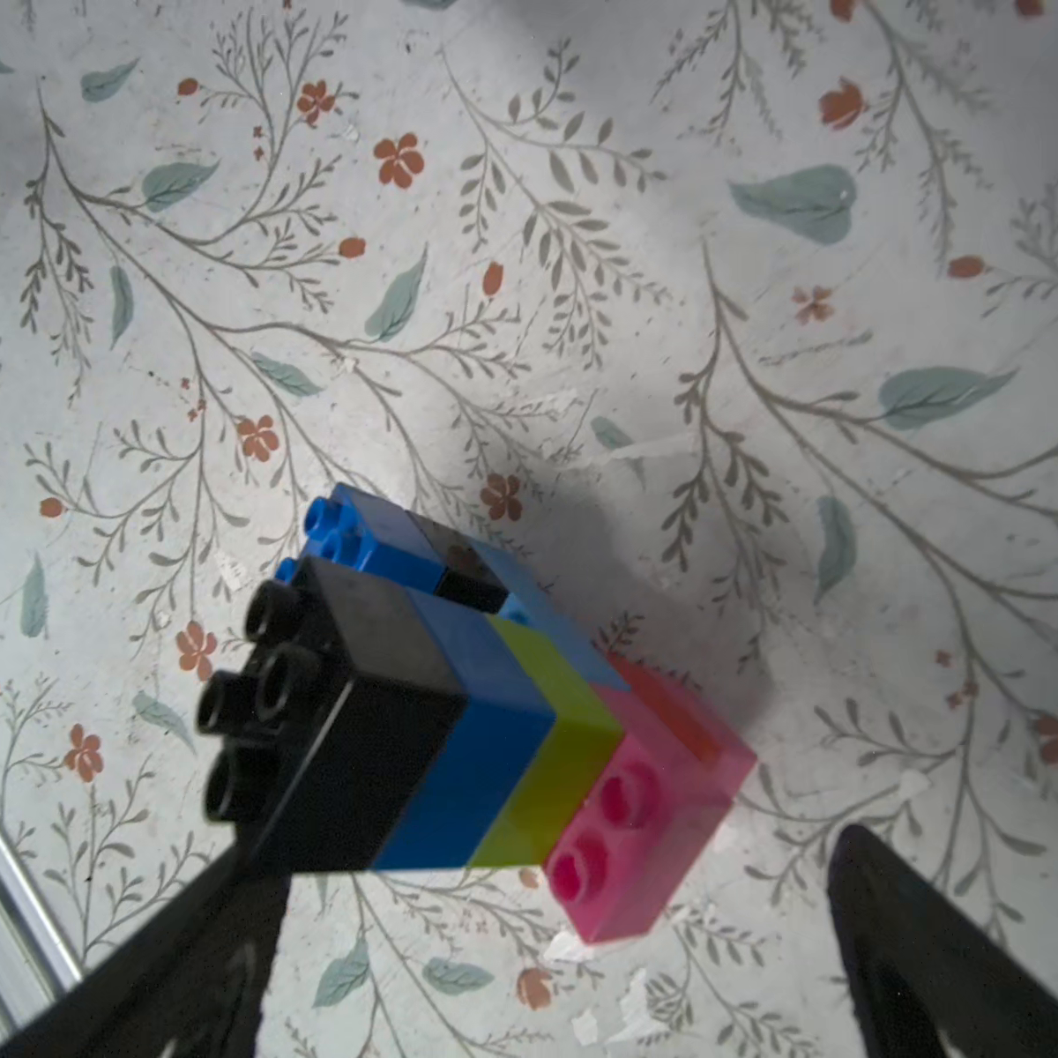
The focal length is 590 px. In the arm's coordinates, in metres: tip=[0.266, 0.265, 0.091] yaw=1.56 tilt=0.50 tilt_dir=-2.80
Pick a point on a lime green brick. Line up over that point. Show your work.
Lime green brick: pixel (573, 755)
Going straight down, the gripper lands at: (582, 814)
Offset right in the picture: about -0.001 m
Offset up in the picture: about 0.011 m
Picture right, in the arm's axes = (cos(yaw), sin(yaw)) = (cos(1.56), sin(1.56)) = (0.011, 1.000)
Picture up, in the arm's axes = (-sin(yaw), cos(yaw)) = (-1.000, 0.011)
Move = offset right * picture right + offset up * picture up = -0.001 * (0.011, 1.000) + 0.011 * (-1.000, 0.011) = (-0.011, -0.001) m
New position = tip + move = (0.266, 0.265) + (-0.011, -0.001) = (0.255, 0.264) m
Distance to move = sqrt((-0.011)^2 + (-0.001)^2) = 0.011 m
Lined up before moving (within 0.02 m)? 0.011 < 0.02, so yes
